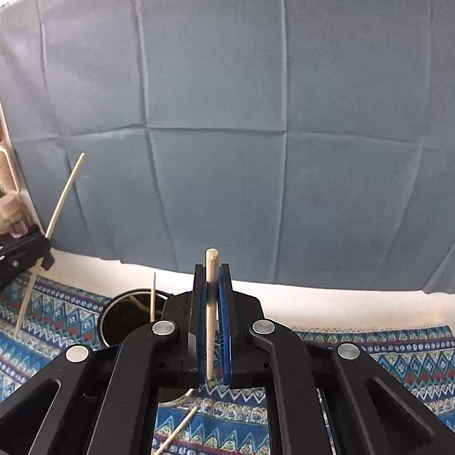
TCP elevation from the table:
33 centimeters
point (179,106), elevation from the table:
35 centimeters
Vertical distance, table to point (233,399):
0 centimeters
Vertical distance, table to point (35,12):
56 centimeters
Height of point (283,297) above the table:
0 centimeters
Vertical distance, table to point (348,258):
10 centimeters
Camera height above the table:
43 centimeters
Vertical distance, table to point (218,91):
37 centimeters
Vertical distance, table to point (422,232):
17 centimeters
